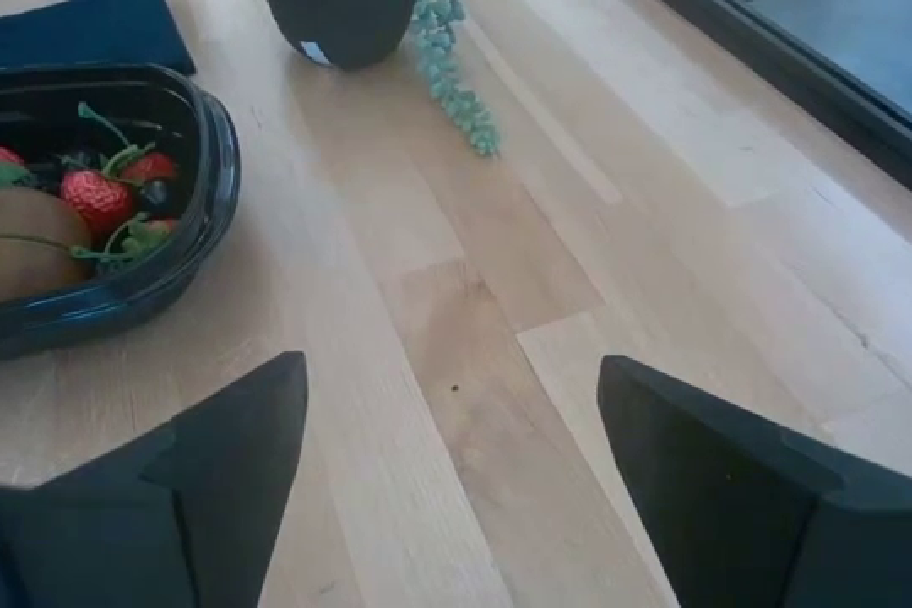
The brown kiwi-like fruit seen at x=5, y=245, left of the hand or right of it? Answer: Confirmed: left.
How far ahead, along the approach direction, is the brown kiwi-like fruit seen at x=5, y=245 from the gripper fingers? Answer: 11 cm forward.
